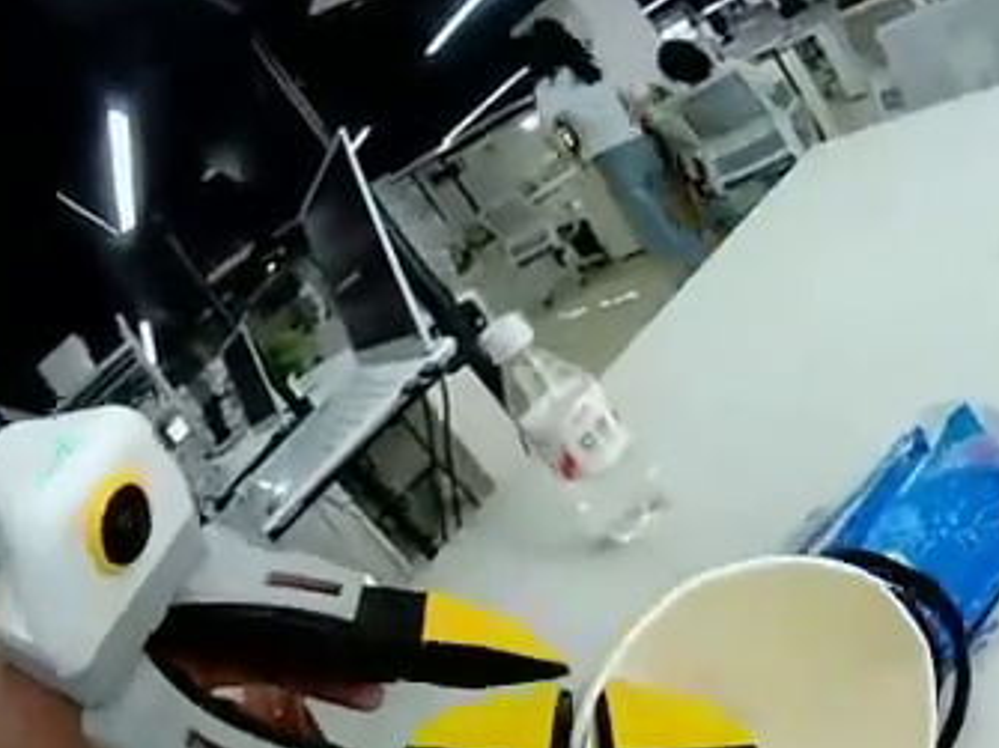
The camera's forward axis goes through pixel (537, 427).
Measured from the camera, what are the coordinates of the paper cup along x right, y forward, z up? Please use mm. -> (47, 110, -47)
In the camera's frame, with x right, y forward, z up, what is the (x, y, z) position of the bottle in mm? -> (-4, 397, -1)
